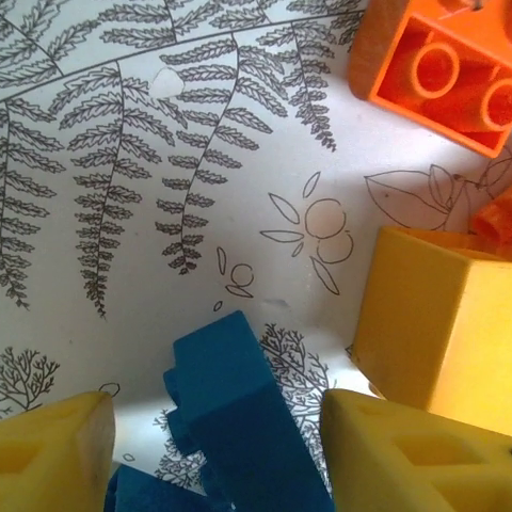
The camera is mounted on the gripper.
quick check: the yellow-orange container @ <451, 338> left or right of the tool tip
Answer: That's right.
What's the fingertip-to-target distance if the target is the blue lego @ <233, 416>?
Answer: I'd put it at 13 millimeters.
